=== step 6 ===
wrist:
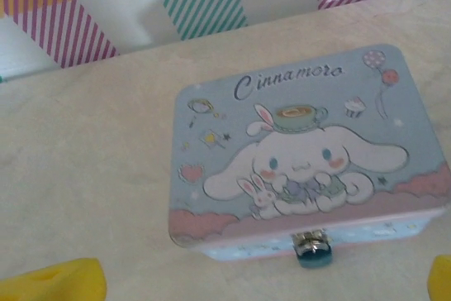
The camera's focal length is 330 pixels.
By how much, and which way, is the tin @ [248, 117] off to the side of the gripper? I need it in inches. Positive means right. -0.4
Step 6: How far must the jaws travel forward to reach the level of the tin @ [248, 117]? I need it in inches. 6.0
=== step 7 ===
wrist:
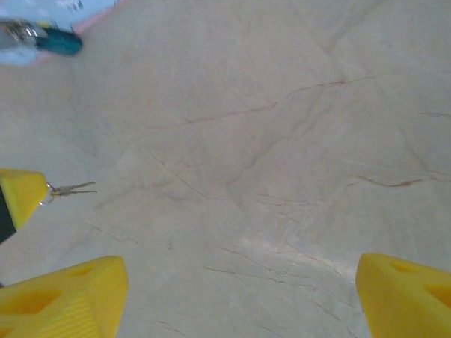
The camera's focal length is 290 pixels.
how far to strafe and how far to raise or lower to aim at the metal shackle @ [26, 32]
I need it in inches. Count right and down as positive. -6.2, -2.4
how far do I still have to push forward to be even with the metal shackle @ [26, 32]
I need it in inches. 6.5
